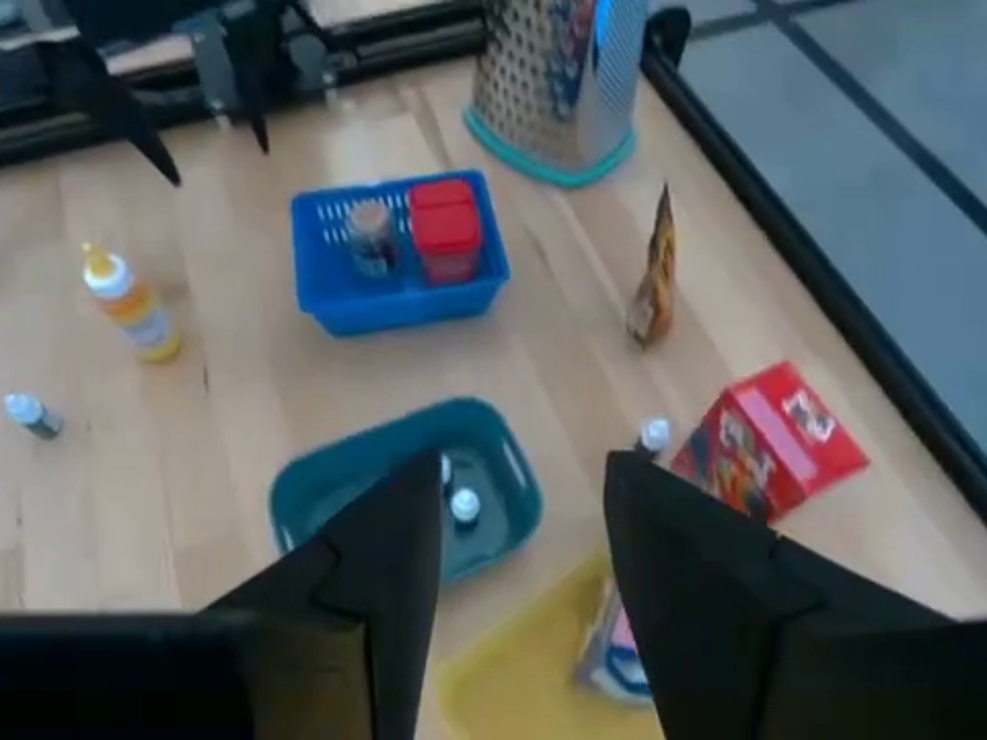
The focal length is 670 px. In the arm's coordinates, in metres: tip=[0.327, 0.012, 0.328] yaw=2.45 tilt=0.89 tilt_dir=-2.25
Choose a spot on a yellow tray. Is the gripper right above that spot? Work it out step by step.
Yellow tray: pixel (508, 695)
Where the gripper would land: (497, 682)
Error right in the picture ≈ 0.007 m
Error up in the picture ≈ -0.007 m
Picture right, in the arm's axes = (cos(yaw), sin(yaw)) = (cos(2.45), sin(2.45)) = (-0.770, 0.638)
Picture up, in the arm's axes = (-sin(yaw), cos(yaw)) = (-0.638, -0.770)
Move = error right × picture right + error up × picture up = 0.007 × (-0.770, 0.638) + (-0.007) × (-0.638, -0.770) = (-0.001, 0.010) m
Target = tip + move = (0.327, 0.012) + (-0.001, 0.010) = (0.326, 0.022) m
Length of the move = √((-0.001)² + 0.010²) = 0.010 m
Lined up (within 0.02 m)? 0.010 < 0.02, so yes
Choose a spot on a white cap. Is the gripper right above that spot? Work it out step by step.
White cap: pixel (463, 504)
Where the gripper would land: (497, 682)
Error right in the picture ≈ -0.020 m
Error up in the picture ≈ 0.099 m
Picture right, in the arm's axes = (cos(yaw), sin(yaw)) = (cos(2.45), sin(2.45)) = (-0.770, 0.638)
Picture up, in the arm's axes = (-sin(yaw), cos(yaw)) = (-0.638, -0.770)
Move = error right × picture right + error up × picture up = -0.020 × (-0.770, 0.638) + 0.099 × (-0.638, -0.770) = (-0.048, -0.089) m
Target = tip + move = (0.327, 0.012) + (-0.048, -0.089) = (0.279, -0.077) m
Length of the move = √((-0.048)² + (-0.089)²) = 0.101 m
Lined up (within 0.02 m)? 0.101 ≥ 0.02, so no
